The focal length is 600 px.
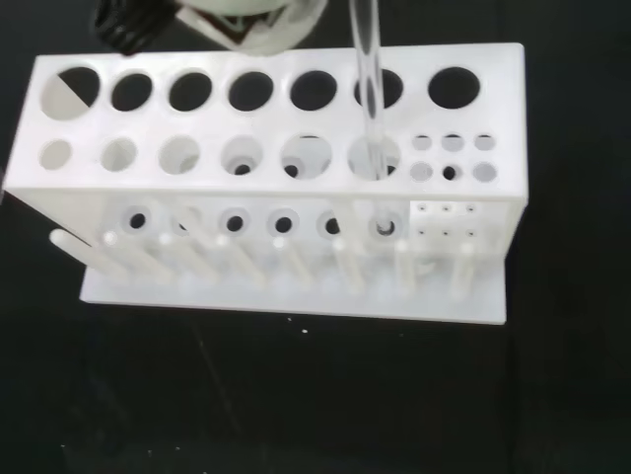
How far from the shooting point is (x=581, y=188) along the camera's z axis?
1.058 feet

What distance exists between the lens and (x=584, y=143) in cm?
33.1

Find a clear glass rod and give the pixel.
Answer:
[367, 79]

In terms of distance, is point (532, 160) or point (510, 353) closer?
point (510, 353)

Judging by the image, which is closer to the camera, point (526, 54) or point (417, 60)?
point (417, 60)

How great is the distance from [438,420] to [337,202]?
0.393 ft

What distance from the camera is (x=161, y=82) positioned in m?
0.279

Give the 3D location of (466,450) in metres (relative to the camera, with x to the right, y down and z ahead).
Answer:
(0.070, 0.100, 0.286)

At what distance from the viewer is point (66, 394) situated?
12.86 inches

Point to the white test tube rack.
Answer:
[265,197]

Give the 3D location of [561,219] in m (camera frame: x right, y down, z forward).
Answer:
(0.127, -0.009, 0.318)

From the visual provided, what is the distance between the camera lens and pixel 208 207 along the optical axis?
34.7cm

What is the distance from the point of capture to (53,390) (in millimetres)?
329

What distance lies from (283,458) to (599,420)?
0.493ft

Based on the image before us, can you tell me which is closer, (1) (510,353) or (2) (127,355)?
(1) (510,353)

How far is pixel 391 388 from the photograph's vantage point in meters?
0.301

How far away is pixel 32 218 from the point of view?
0.369 metres

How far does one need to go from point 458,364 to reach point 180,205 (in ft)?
0.512

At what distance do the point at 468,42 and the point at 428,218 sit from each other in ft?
0.410
